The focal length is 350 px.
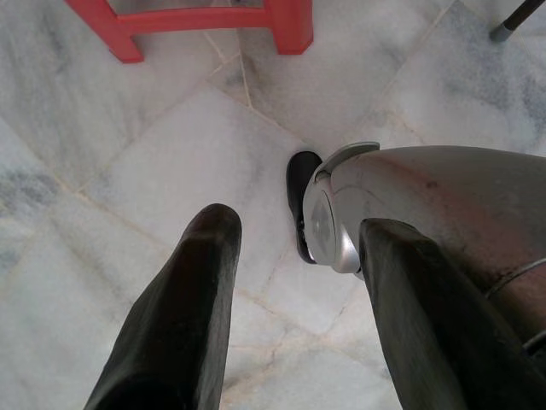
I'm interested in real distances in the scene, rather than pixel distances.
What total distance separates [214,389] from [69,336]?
0.74 meters

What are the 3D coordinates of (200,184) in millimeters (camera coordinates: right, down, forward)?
(-137, -36, 622)

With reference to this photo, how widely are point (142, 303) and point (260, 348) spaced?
64.5 cm

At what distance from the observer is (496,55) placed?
59.6 cm

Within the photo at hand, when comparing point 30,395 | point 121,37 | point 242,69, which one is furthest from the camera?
point 30,395

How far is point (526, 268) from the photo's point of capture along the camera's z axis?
88 millimetres

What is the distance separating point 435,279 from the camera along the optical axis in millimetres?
66

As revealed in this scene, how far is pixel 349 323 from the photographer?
645mm

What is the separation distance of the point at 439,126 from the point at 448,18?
18.0cm

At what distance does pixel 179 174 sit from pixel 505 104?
584mm

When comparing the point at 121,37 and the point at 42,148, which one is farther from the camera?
the point at 42,148

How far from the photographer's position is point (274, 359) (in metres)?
0.66

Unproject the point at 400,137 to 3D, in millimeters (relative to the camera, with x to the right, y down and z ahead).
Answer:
(217, -118, 613)

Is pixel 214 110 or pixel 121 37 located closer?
pixel 121 37

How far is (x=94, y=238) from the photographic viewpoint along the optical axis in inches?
25.11

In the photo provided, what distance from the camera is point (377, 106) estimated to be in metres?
0.61

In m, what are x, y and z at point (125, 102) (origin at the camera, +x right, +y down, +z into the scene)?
(-0.262, -0.177, 0.604)

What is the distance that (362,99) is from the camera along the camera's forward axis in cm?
60.4

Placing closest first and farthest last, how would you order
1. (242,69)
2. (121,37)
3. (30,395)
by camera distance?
(121,37) → (242,69) → (30,395)

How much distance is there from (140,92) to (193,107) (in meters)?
0.10

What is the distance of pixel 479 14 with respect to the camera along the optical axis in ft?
1.93

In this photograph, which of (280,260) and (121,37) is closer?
(121,37)

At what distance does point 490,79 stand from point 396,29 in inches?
7.34
